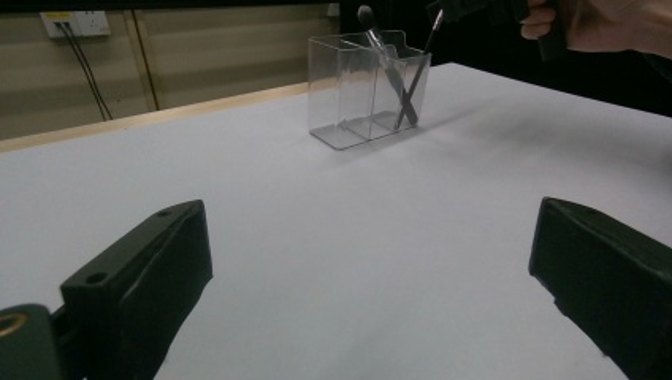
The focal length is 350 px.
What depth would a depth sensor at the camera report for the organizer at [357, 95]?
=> around 0.334 metres
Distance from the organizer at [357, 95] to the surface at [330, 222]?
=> around 0.140 metres
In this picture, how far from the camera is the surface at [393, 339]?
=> around 0.182 metres
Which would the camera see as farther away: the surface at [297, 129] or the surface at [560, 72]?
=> the surface at [560, 72]
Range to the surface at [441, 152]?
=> around 0.365 metres
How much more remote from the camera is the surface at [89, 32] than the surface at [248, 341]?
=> around 0.945 metres
